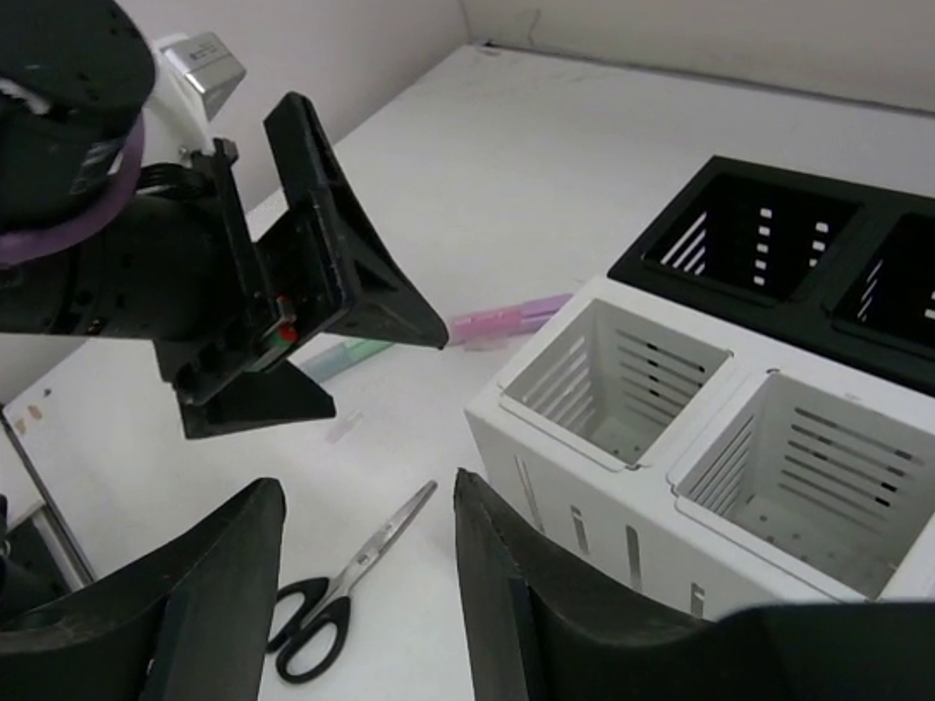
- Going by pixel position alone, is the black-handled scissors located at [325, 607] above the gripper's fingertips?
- No.
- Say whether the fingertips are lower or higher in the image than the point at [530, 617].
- In the image, the fingertips appear higher than the point at [530, 617].
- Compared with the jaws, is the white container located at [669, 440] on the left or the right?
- From what I can see, right.
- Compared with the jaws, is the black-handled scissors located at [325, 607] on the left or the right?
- From what I can see, left.
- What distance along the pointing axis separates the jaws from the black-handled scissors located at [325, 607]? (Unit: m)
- Still 0.095 meters.
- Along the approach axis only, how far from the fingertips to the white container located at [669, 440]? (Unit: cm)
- I'd say 8.7 centimeters.
